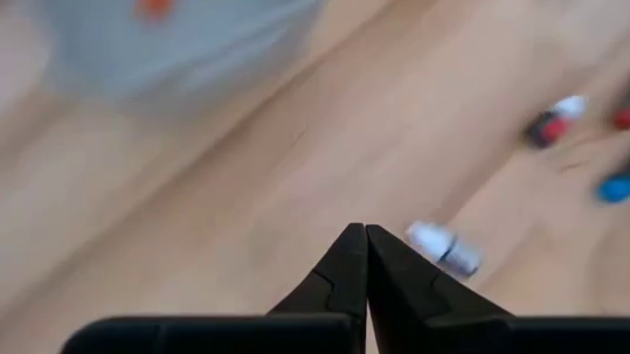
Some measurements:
the spot at [407, 116] depth estimate (centimeters)	25.7
the spot at [442, 35] depth from viewpoint (centimeters)	26.7
the spot at [271, 68] camera depth (centimeters)	24.5
camera depth of the spot at [462, 19] (centimeters)	27.1
the spot at [559, 230] distance from the spot at [462, 19] (centimeters)	16.9
the spot at [375, 145] → the spot at [442, 35] length (centimeters)	9.6
the spot at [375, 145] z distance from camera (centimeters)	25.1
the spot at [271, 68] to the spot at [472, 136] straight line (centimeters)	14.6
